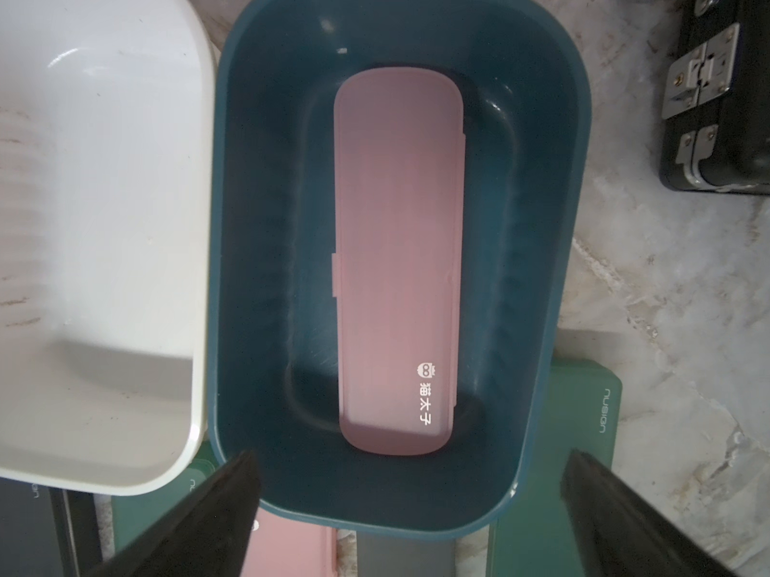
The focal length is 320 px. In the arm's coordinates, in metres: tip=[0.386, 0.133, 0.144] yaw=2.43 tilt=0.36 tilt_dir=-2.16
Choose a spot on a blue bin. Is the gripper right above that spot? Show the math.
Blue bin: pixel (533, 199)
Where the gripper would land: (423, 357)
Offset right in the image ≈ 0.060 m
Offset up in the image ≈ 0.086 m
Image right, in the arm's axes = (cos(yaw), sin(yaw)) = (cos(2.43), sin(2.43)) = (-0.757, 0.653)
Image up, in the arm's axes = (-sin(yaw), cos(yaw)) = (-0.653, -0.757)
Move = offset right * image right + offset up * image up = 0.060 * (-0.757, 0.653) + 0.086 * (-0.653, -0.757) = (-0.102, -0.026) m
Goal = tip + move = (0.386, 0.133) + (-0.102, -0.026) = (0.284, 0.107) m
Distance to move = sqrt((-0.102)^2 + (-0.026)^2) = 0.105 m
Lined up (within 0.02 m)? 0.105 >= 0.02, so no
